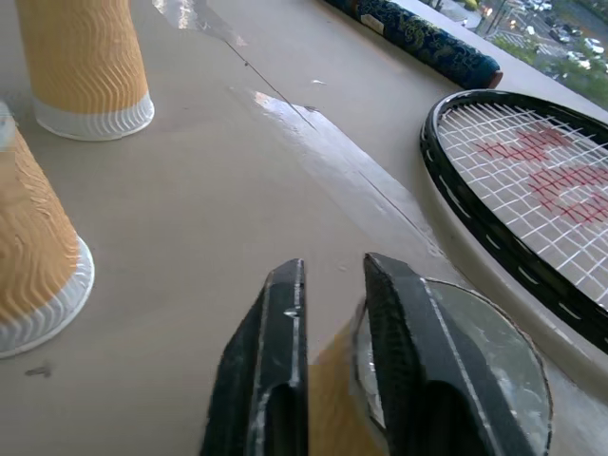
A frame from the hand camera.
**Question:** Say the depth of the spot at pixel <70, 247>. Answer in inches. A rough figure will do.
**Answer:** About 6 inches from the camera.

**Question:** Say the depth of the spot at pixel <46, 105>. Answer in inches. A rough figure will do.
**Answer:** The depth is 9 inches.

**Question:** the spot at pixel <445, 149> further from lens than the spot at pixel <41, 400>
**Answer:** yes

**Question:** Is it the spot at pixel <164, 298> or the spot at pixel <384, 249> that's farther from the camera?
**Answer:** The more distant is the spot at pixel <384, 249>.

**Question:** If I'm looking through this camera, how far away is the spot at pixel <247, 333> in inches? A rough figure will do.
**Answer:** Estimated at 3 inches.

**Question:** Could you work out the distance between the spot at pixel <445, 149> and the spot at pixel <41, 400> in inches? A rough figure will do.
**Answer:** Estimated: 11 inches.

